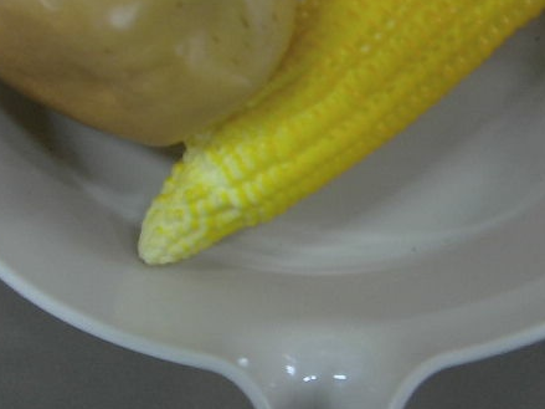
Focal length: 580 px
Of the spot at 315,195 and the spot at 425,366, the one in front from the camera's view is the spot at 425,366.
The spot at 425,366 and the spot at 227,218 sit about seven centimetres from each other.
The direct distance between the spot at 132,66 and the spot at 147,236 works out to six centimetres.
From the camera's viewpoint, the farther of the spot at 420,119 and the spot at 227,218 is the spot at 420,119.
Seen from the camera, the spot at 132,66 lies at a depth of fourteen centimetres.
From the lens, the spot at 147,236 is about seventeen centimetres away.
